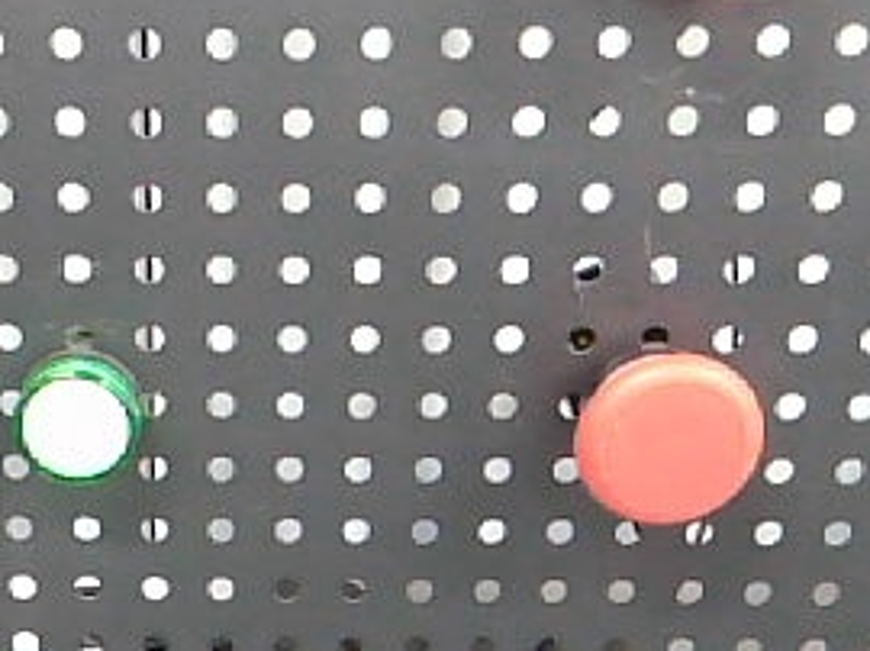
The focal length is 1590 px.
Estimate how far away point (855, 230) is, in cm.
33.9
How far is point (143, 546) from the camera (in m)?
0.37
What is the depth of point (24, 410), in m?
0.35
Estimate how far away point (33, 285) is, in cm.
34.6
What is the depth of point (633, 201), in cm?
33.5
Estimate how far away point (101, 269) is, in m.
0.34
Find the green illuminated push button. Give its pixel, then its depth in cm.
(78, 417), 34.6 cm
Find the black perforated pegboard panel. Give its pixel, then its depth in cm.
(4, 549), 37.4 cm
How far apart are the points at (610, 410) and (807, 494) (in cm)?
6.7
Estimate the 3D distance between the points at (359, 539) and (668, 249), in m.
0.09
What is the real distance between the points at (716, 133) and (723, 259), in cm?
2.7
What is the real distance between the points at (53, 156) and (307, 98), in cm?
5.5
